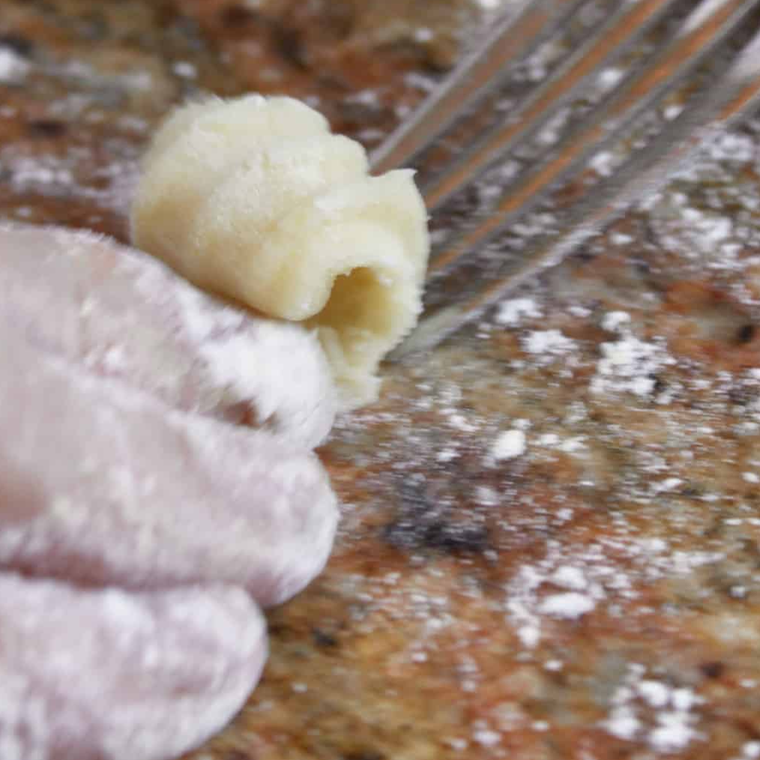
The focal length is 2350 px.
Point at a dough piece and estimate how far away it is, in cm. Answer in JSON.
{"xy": [289, 228], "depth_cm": 17.2}
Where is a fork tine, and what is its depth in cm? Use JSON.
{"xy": [614, 127], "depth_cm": 19.1}
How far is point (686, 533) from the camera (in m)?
0.173
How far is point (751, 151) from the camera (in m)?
0.205
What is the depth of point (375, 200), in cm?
17.5
